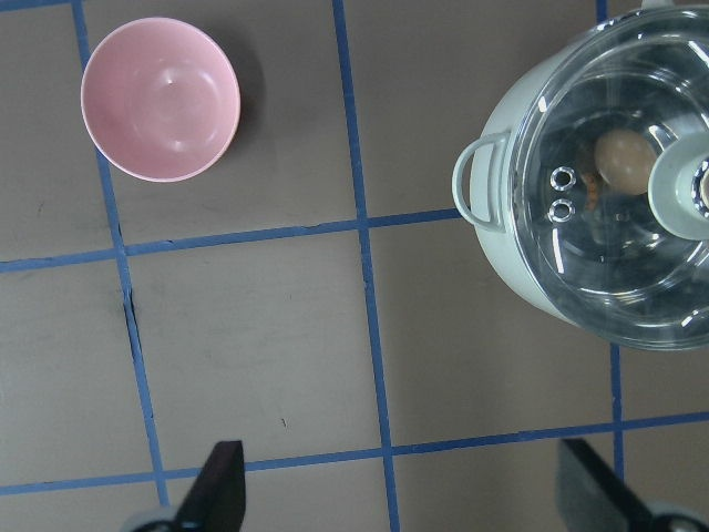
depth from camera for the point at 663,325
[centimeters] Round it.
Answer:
39 cm.
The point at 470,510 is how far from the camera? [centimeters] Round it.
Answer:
Estimated at 54 cm.
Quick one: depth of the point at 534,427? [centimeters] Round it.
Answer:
Roughly 53 cm from the viewpoint.
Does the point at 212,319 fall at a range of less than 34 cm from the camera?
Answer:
No.
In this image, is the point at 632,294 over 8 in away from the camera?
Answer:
Yes.
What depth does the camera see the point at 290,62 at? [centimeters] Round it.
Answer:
48 cm.
